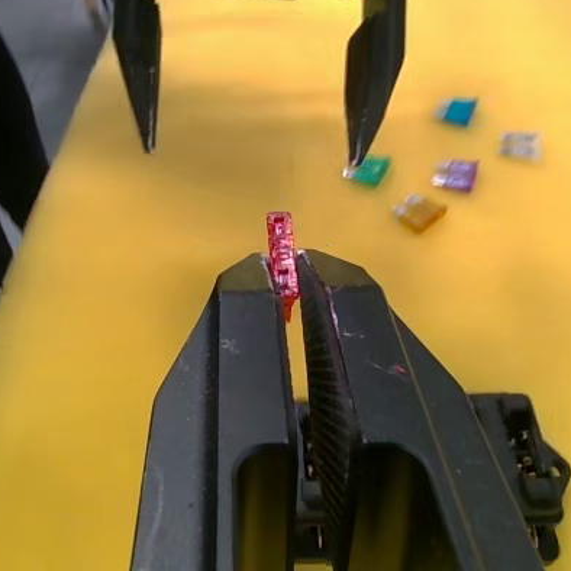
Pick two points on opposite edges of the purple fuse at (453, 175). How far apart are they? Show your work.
Actual size ≈ 1.9 cm
Opposite edges: (434, 174), (476, 177)
Size in the image = sqrt((476 - 434)^2 + (177 - 174)^2) = 42 px
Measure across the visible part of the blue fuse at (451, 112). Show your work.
Actual size ≈ 1.8 cm
Opposite edges: (438, 112), (474, 112)
Size in the image = 474 - 438 = 36 px
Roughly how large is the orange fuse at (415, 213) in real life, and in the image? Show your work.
Actual size ≈ 1.9 cm
Opposite edges: (402, 224), (432, 200)
Size in the image = sqrt((432 - 402)^2 + (224 - 200)^2) = 38 px
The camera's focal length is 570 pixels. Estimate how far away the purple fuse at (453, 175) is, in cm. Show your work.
Distance = focal length * actual size / size in the image = 570 * 1.9 / 42 = 25.8 cm
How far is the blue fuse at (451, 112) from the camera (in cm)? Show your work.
Distance = focal length * actual size / size in the image = 570 * 1.8 / 36 = 28.5 cm
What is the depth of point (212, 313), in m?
0.076
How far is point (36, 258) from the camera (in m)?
0.272
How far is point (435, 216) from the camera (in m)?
0.256
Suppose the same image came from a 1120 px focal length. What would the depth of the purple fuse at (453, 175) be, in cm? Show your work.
Distance = focal length * actual size / size in the image = 1120 * 1.9 / 42 = 50.7 cm
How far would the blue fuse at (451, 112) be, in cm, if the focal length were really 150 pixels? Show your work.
Distance = focal length * actual size / size in the image = 150 * 1.8 / 36 = 7.5 cm
